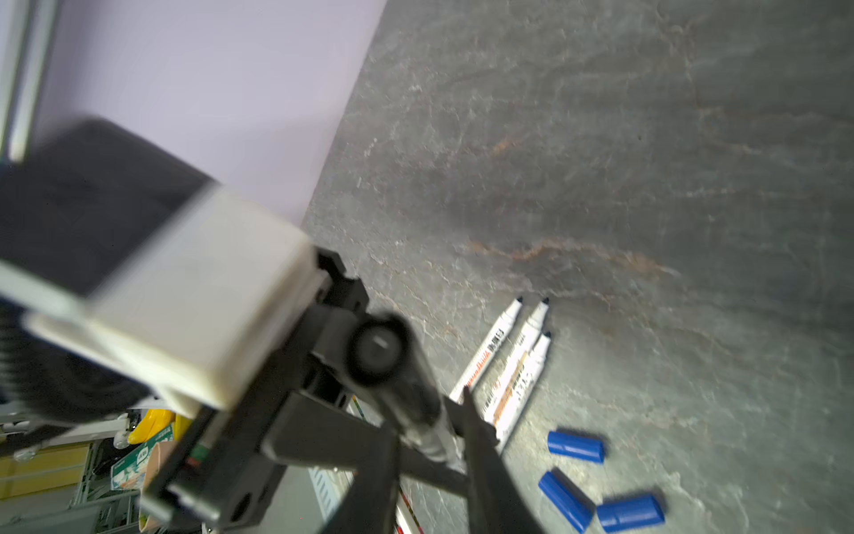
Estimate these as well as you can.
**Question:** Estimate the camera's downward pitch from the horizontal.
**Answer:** 44 deg

